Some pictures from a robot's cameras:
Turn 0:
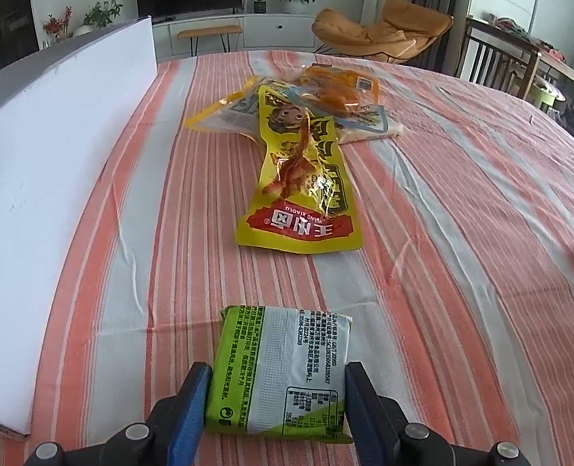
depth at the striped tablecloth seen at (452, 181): 242mm
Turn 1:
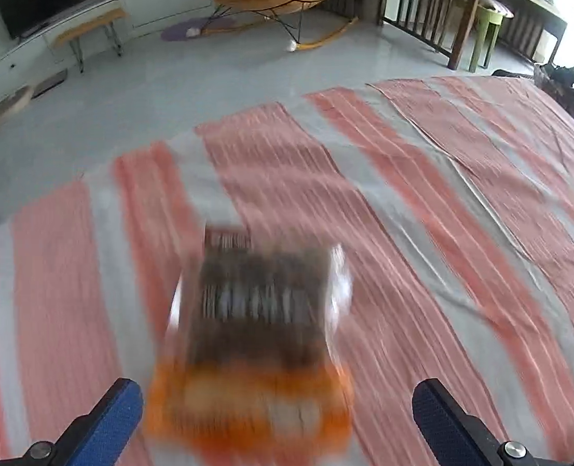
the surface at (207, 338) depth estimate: 159mm
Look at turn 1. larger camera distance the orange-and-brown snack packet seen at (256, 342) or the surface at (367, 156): the surface at (367, 156)
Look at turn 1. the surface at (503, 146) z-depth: 273mm
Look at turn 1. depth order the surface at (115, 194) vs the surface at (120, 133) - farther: the surface at (120, 133)
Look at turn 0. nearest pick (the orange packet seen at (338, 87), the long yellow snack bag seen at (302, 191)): the long yellow snack bag
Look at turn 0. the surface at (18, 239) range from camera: 113mm
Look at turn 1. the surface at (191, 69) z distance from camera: 1386mm
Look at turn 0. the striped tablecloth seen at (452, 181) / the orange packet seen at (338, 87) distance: 136mm
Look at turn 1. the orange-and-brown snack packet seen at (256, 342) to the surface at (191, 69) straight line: 1578mm
